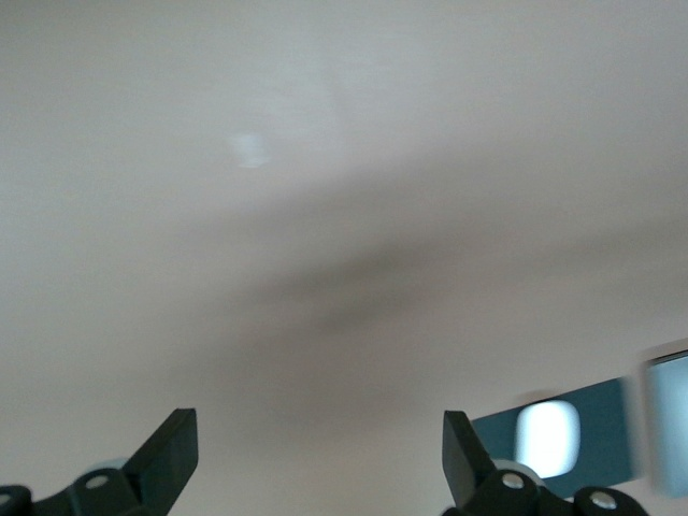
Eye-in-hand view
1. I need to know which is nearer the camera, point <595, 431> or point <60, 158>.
Point <60, 158>
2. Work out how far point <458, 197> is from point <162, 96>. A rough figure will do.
~304 mm
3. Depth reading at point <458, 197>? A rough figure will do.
~428 mm
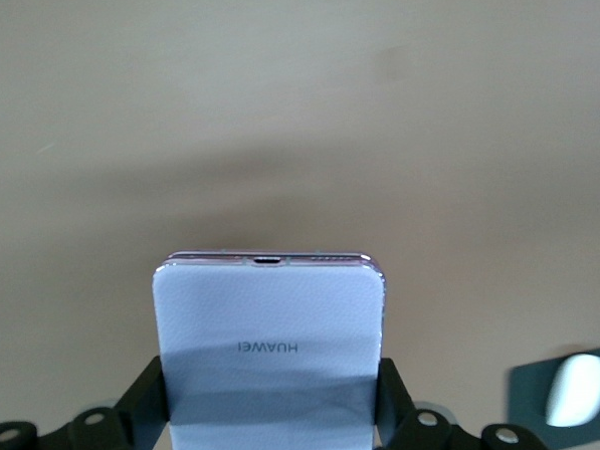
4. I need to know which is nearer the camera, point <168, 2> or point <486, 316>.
Point <168, 2>
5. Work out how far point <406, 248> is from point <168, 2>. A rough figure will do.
~324 mm
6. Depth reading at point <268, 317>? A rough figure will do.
~127 mm
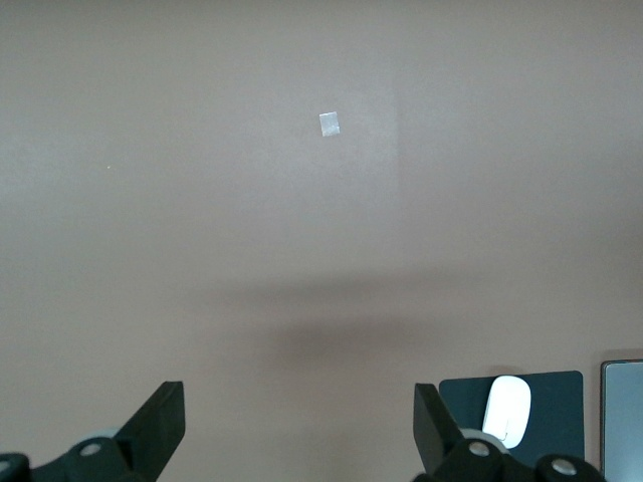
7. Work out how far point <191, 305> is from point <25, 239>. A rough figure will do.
~270 mm
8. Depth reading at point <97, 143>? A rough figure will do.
~554 mm
